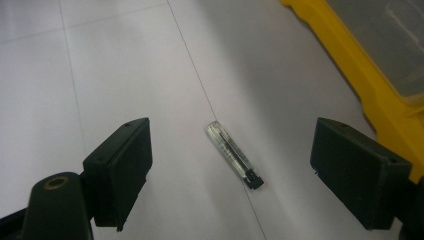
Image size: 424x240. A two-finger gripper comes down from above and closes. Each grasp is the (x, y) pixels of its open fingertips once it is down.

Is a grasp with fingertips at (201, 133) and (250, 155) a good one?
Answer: No

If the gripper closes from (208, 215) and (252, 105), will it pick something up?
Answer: No

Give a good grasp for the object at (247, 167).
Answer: [[208, 173], [254, 136]]

